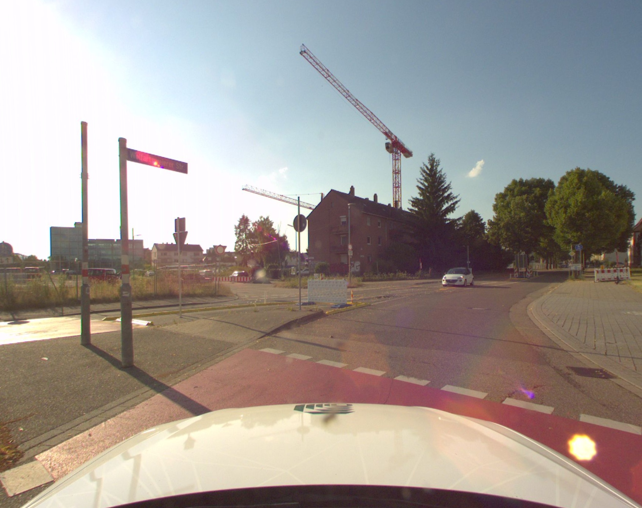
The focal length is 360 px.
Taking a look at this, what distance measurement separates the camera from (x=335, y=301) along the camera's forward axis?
14.8 m

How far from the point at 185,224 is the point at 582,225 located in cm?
3836

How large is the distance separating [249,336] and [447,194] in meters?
53.6

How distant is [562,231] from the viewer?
35957mm

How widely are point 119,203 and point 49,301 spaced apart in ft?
42.6

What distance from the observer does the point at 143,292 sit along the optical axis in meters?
17.8

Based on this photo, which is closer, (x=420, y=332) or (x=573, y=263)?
(x=420, y=332)

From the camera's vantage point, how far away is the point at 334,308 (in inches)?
483

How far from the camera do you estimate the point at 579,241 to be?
35412 millimetres

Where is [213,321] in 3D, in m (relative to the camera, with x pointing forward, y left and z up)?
(9.65, 2.93, -1.81)

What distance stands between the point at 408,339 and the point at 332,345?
5.34 ft

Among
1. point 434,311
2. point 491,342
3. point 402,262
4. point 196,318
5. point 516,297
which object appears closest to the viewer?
point 491,342

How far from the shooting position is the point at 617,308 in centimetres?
1259

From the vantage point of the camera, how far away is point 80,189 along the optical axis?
7438 millimetres

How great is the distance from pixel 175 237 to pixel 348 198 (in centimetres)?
4421

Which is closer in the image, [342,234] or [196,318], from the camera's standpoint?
[196,318]

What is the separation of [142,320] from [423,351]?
27.6 feet

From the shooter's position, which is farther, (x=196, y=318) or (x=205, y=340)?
(x=196, y=318)

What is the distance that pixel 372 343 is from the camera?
7.12 metres

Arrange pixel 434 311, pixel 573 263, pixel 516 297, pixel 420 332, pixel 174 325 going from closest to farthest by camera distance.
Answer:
pixel 420 332, pixel 174 325, pixel 434 311, pixel 516 297, pixel 573 263

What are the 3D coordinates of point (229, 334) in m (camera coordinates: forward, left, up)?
(8.20, 2.11, -1.84)

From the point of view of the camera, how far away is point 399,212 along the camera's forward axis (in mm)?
69138

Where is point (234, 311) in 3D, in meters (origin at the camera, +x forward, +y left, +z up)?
(12.96, 3.14, -2.07)
